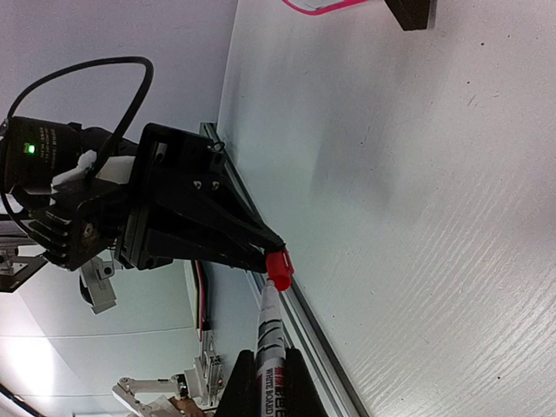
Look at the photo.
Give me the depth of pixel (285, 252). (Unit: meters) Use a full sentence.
Relative to the camera, pixel (285, 252) sits at a depth of 0.173 m.

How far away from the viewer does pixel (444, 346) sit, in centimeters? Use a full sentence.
From where the picture was taken, pixel (444, 346) is about 15.3 cm away.

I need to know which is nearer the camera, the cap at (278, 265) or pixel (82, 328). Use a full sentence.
In this photo, of the cap at (278, 265) and pixel (82, 328), the one closer to the camera is the cap at (278, 265).

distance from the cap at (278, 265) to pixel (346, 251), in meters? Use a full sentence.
The vector from the cap at (278, 265) to pixel (346, 251) has a length of 0.109 m.

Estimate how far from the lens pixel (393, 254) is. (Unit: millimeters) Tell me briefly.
Measured from the camera, pixel (393, 254) is 198 mm away.

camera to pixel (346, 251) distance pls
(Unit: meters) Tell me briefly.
Measured from the camera, pixel (346, 251) is 0.252 m away.

